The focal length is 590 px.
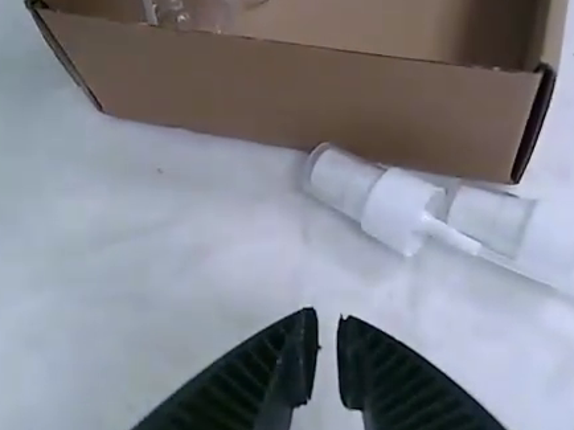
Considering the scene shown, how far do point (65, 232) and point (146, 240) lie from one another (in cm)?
2.8

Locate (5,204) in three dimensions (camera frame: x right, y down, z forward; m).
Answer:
(-0.096, -0.003, 0.219)

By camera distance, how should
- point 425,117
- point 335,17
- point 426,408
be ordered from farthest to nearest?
1. point 335,17
2. point 425,117
3. point 426,408

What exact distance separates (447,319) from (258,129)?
91mm

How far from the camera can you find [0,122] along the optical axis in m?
0.239

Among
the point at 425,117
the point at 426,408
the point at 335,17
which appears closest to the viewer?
the point at 426,408

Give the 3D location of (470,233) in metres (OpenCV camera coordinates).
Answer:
(0.058, 0.006, 0.183)

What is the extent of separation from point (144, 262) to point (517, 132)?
0.124 m

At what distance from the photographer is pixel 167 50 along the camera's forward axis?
0.187 metres

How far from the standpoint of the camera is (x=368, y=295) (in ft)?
0.604

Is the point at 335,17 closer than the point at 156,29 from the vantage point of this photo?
No

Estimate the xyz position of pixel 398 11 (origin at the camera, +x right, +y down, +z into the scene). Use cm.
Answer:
(4.6, -8.3, 24.5)

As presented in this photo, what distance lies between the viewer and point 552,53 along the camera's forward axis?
0.511ft

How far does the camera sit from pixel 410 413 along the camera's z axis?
9.7cm

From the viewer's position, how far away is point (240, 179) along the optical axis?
0.213m

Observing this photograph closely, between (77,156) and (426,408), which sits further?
(77,156)

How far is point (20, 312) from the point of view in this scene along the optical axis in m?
0.197

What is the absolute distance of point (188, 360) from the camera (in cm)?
18.1

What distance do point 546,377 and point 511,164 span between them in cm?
6.6

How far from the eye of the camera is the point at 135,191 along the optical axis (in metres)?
0.215

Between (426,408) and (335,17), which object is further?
(335,17)

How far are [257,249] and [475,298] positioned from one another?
0.072 metres

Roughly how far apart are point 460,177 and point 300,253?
0.060 m
